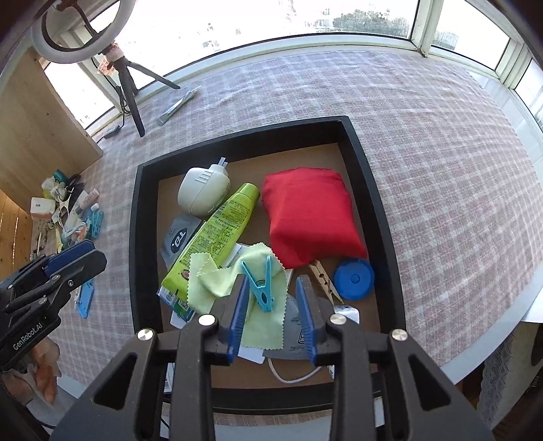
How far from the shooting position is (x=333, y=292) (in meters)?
0.218

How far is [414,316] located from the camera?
20.7cm

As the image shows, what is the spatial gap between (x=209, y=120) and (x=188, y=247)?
0.250 m

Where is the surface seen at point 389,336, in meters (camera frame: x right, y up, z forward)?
(0.046, -0.043, 0.064)

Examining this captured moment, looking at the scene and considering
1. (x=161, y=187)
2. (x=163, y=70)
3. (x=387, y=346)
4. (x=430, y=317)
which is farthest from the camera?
(x=163, y=70)

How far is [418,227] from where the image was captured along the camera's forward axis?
9.36 inches

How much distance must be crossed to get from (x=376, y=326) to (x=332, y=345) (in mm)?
196

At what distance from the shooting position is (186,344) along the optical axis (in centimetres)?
6.0

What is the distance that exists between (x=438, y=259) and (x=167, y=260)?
0.374 m

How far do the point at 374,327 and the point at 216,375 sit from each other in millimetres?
213

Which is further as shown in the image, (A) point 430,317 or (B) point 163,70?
(B) point 163,70

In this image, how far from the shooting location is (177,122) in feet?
1.152

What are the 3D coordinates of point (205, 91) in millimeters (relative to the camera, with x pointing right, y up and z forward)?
(-143, 290, 367)

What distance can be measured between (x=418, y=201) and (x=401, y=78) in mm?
324

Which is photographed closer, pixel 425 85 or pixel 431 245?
pixel 431 245

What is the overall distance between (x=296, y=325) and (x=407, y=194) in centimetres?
23.1

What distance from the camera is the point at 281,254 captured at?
0.672ft

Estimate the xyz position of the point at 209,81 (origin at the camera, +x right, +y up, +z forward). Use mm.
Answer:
(-142, 331, 378)

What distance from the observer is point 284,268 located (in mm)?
206

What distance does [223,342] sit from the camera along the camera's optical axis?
0.225 feet

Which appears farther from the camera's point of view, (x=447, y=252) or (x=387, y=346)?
(x=447, y=252)

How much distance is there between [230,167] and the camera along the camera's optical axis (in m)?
0.297

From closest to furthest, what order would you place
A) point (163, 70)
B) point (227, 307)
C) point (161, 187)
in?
point (227, 307) < point (161, 187) < point (163, 70)
